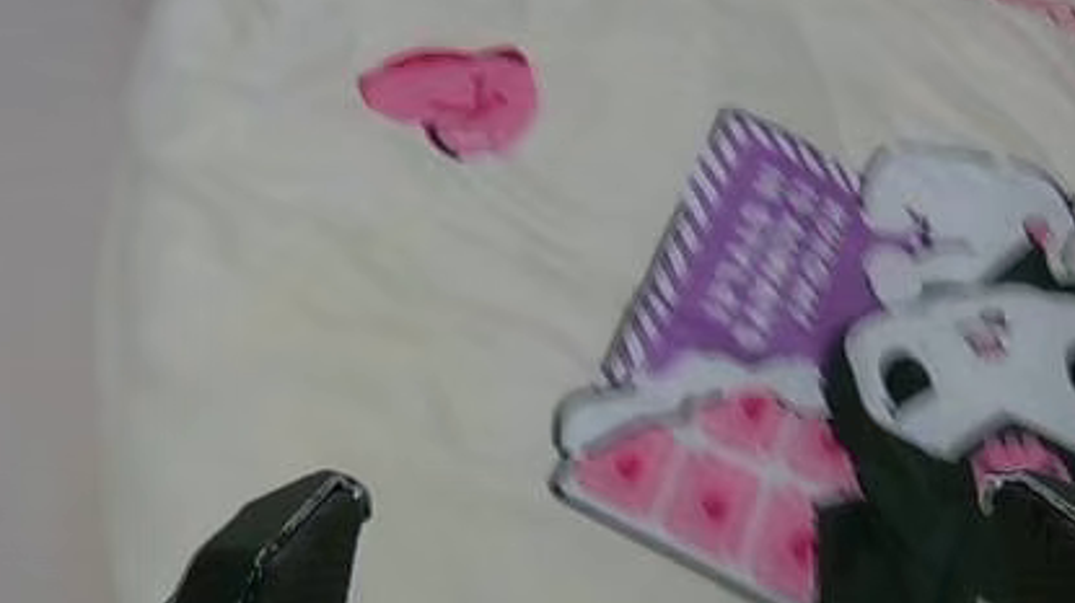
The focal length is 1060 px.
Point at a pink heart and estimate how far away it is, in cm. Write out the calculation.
Pixel: (472, 102)
Opposite edges: (372, 106), (538, 101)
Size in pixels = √((538 − 372)² + (106 − 101)²) = 166 px
True size ≈ 6.6 cm
Distance from the camera = focal length × true size ÷ size in pixels = 1060 × 6.6 ÷ 166 = 42.1 cm
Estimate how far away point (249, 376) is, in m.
0.34
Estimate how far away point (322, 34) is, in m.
0.45
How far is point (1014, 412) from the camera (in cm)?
36.6
